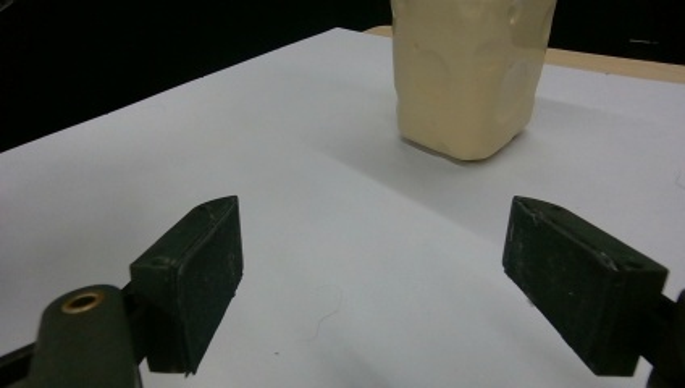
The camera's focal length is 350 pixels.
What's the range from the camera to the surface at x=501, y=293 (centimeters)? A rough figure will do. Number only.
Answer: 17
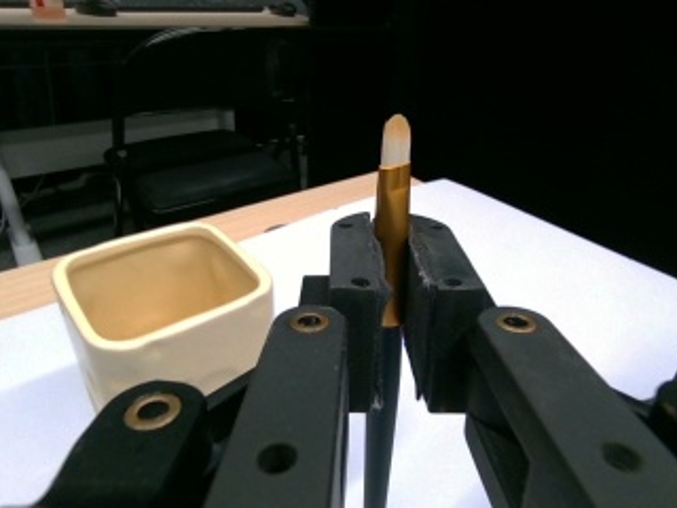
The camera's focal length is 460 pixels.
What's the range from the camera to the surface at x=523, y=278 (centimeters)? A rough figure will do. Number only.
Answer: 43
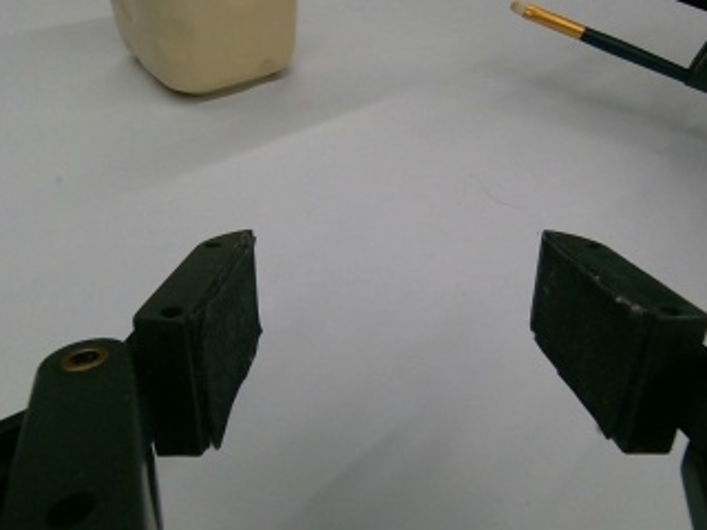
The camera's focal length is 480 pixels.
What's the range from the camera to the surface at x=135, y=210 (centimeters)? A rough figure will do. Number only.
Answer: 20
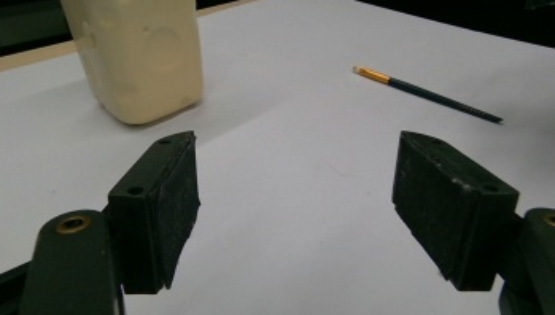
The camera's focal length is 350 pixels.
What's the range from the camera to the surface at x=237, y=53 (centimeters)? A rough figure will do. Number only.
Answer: 42
